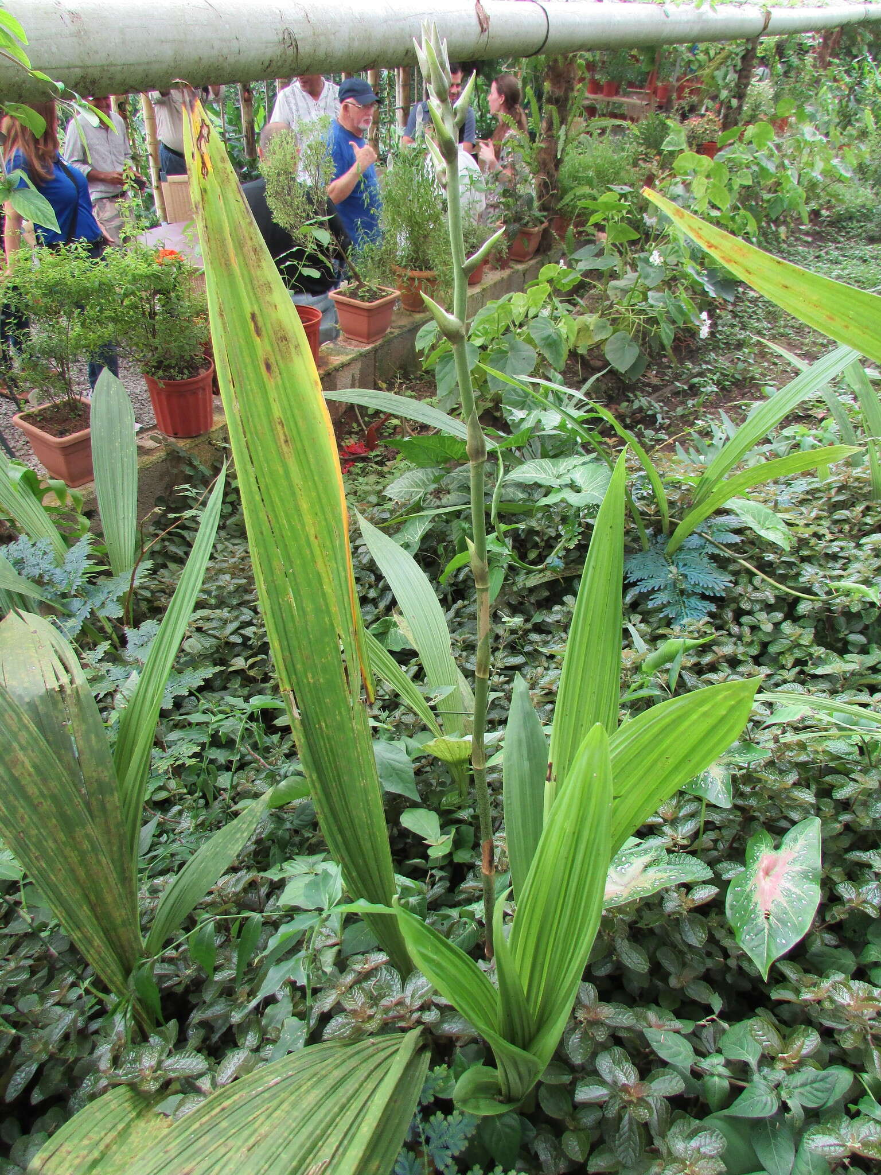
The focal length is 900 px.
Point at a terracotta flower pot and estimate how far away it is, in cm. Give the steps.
Location: (59, 450)
Endpoints: (14, 415), (92, 476)
Span in pixels = sqrt((92 - 14)**2 + (476 - 415)**2) = 99 px
Real span ~ 28.8 cm
Distance = focal length * real span / span in pixels = 900 * 28.8 / 99 = 261.8 cm
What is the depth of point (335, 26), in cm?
236.7
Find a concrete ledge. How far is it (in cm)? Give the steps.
Location: (334, 377)
Endpoints: (84, 511), (549, 257)
Span in pixels = sqrt((549 - 84)**2 + (511 - 257)**2) = 530 px
Real span ~ 209.1 cm
Distance = focal length * real span / span in pixels = 900 * 209.1 / 530 = 355.1 cm
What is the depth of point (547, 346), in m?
3.28
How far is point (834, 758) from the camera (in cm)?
173.2
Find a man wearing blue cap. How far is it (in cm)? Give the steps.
Location: (355, 162)
Endpoints: (351, 78), (357, 247)
Span in pixels = sqrt((357 - 351)**2 + (247 - 78)**2) = 169 px
Real span ~ 71.7 cm
Distance = focal length * real span / span in pixels = 900 * 71.7 / 169 = 381.8 cm
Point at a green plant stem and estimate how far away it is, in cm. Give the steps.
Location: (479, 544)
Endpoints: (456, 151), (491, 956)
Span in pixels = sqrt((491 - 456)**2 + (956 - 151)**2) = 806 px
Real span ~ 103.1 cm
Distance = focal length * real span / span in pixels = 900 * 103.1 / 806 = 115.1 cm
